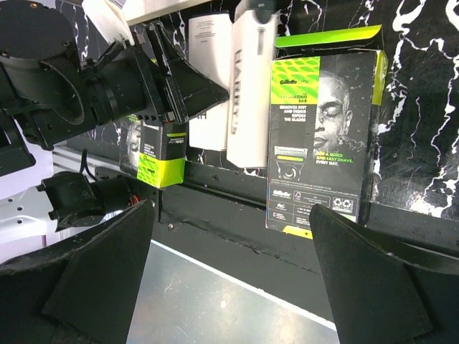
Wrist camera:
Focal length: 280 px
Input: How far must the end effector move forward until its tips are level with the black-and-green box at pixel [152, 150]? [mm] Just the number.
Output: 213
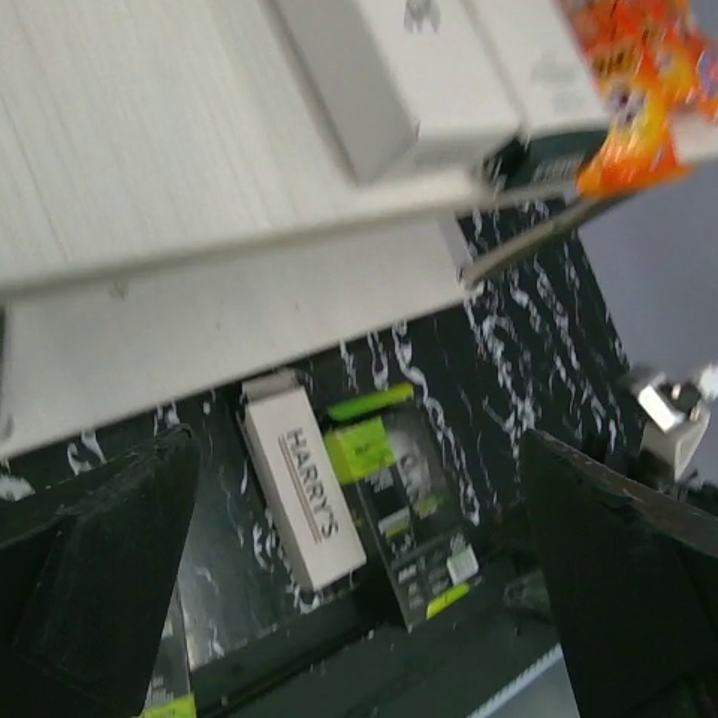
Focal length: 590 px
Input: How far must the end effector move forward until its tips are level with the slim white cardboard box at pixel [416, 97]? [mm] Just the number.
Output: 99
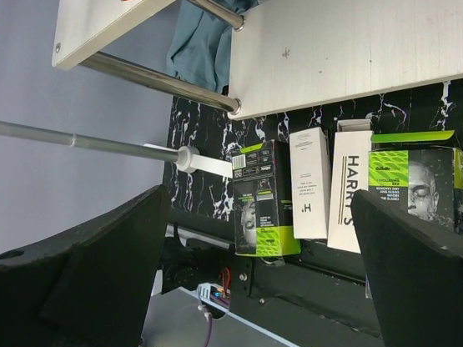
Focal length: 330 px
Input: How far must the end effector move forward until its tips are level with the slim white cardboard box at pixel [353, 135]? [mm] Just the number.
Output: 233
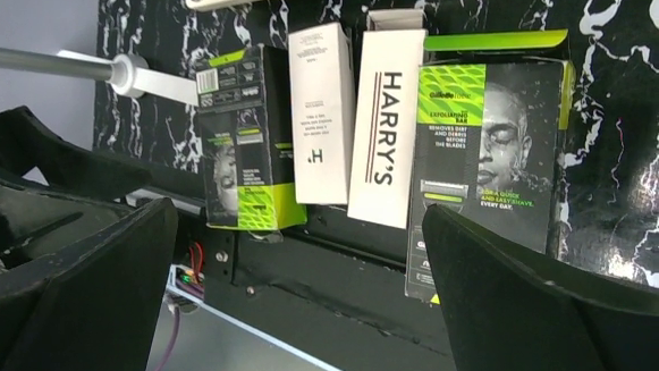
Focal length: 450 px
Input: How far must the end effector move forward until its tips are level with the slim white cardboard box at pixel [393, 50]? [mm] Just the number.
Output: 225
